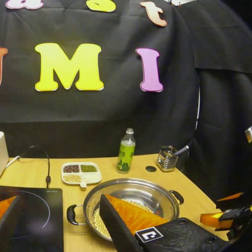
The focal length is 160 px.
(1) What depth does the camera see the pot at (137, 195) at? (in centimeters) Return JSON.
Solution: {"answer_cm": 43.7}
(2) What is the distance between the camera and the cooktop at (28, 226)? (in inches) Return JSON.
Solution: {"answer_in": 8.7}
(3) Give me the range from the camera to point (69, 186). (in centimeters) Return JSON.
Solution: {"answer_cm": 47.6}
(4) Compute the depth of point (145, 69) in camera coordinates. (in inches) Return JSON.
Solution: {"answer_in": 32.3}
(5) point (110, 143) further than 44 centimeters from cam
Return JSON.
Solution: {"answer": true}
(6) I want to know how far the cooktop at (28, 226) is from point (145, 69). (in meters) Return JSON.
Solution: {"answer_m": 0.911}
